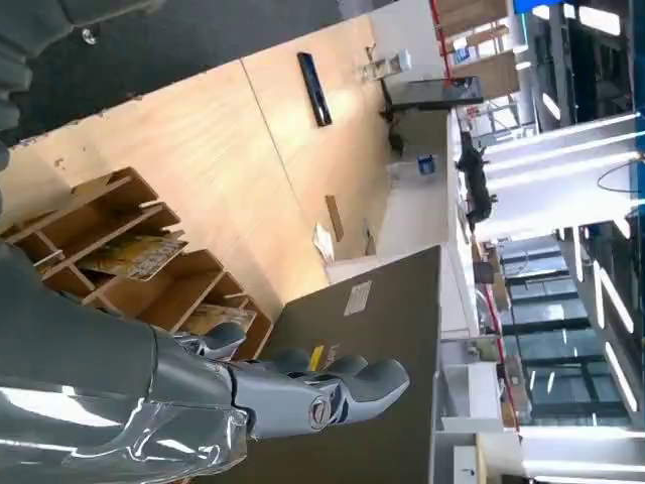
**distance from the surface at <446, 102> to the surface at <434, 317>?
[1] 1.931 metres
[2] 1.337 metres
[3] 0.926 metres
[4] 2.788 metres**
[2] 1.337 metres

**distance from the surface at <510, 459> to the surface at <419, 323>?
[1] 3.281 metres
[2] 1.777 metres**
[1] 3.281 metres

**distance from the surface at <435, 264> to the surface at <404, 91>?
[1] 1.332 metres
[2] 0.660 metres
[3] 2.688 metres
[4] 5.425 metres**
[1] 1.332 metres

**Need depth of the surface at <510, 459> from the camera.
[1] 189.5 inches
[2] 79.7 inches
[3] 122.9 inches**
[3] 122.9 inches

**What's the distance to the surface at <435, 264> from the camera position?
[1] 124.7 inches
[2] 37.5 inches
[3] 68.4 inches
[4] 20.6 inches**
[4] 20.6 inches

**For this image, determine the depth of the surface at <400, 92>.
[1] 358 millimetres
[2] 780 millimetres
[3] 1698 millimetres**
[3] 1698 millimetres

